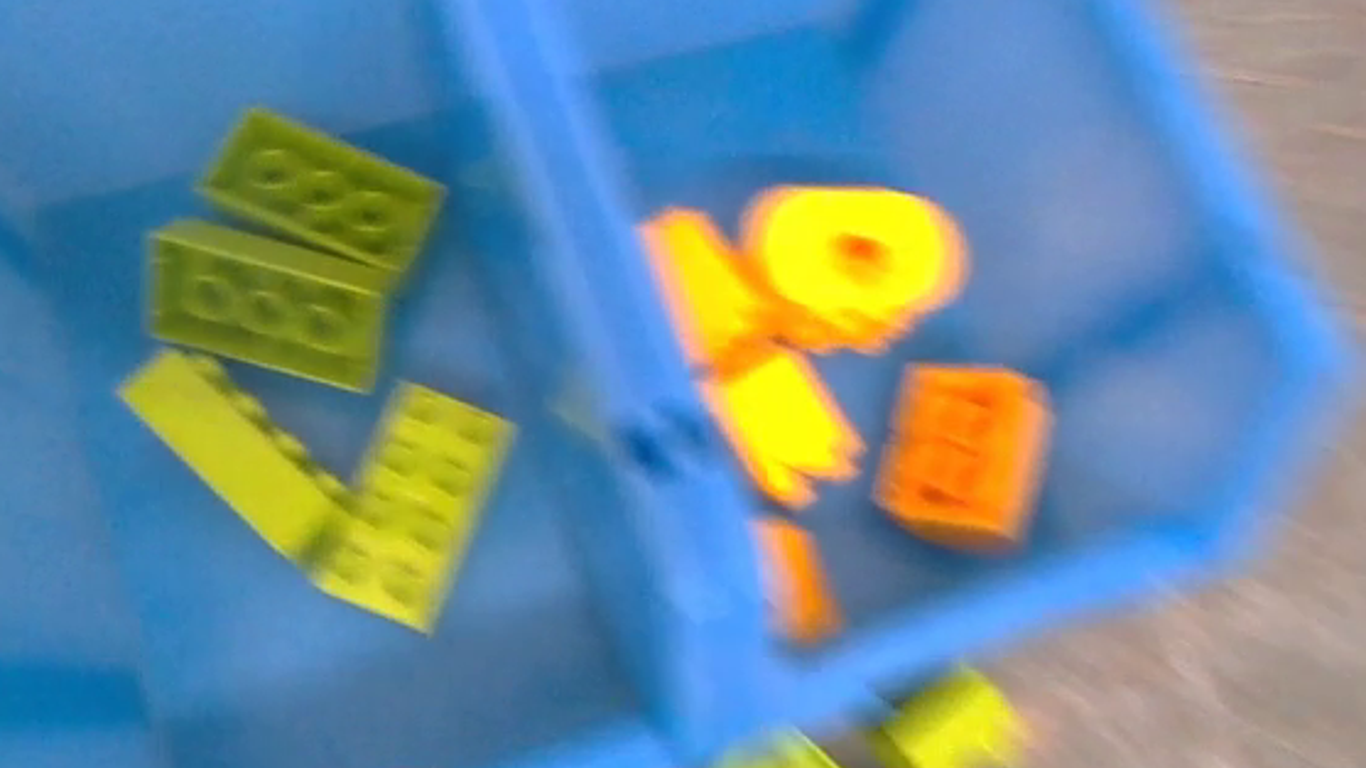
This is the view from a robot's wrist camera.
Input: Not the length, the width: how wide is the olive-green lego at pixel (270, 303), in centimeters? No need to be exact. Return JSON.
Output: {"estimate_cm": 4}
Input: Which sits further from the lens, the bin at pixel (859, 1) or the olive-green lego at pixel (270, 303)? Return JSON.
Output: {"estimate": "bin"}
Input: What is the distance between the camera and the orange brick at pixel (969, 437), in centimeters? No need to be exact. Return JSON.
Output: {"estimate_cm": 29}
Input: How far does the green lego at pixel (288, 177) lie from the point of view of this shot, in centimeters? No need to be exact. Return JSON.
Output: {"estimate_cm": 29}
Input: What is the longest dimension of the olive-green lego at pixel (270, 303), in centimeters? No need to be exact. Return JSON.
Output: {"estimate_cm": 7}
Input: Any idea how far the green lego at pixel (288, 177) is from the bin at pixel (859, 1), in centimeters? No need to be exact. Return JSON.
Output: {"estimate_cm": 20}
